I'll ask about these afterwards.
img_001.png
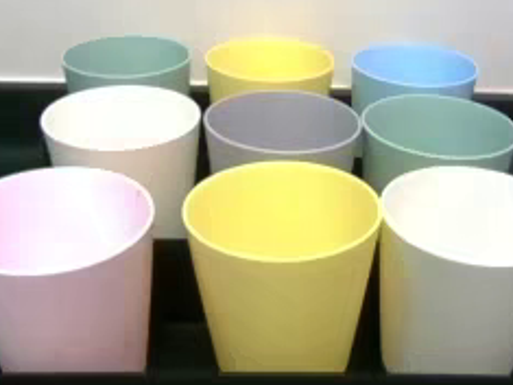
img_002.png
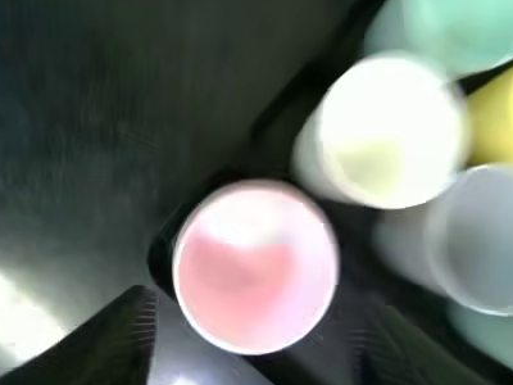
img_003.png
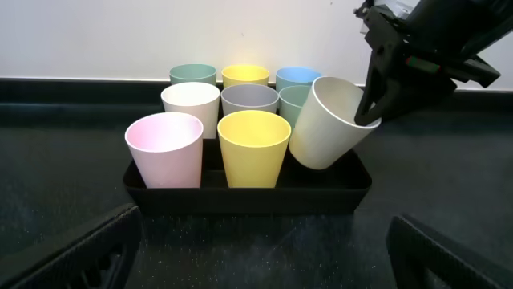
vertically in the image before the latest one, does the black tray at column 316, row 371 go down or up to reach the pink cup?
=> Up.
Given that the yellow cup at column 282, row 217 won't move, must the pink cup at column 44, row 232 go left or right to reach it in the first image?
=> Right.
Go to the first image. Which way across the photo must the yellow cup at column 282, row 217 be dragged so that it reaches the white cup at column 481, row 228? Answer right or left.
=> Right.
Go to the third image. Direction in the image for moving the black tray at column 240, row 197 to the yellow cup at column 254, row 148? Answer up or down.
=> Up.
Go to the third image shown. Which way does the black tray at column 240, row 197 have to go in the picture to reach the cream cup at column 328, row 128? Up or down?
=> Up.
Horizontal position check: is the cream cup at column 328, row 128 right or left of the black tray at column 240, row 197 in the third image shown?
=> Right.
